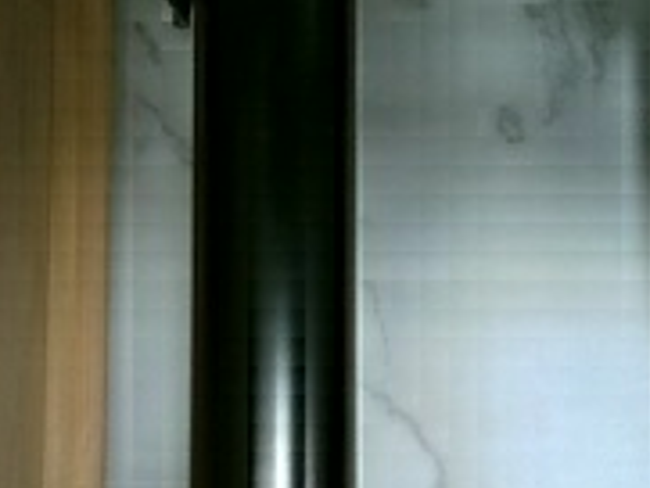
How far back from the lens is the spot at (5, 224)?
0.179 metres.

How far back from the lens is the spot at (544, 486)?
0.219 metres.

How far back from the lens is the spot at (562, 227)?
0.223 metres.

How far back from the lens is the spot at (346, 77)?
0.143 metres.

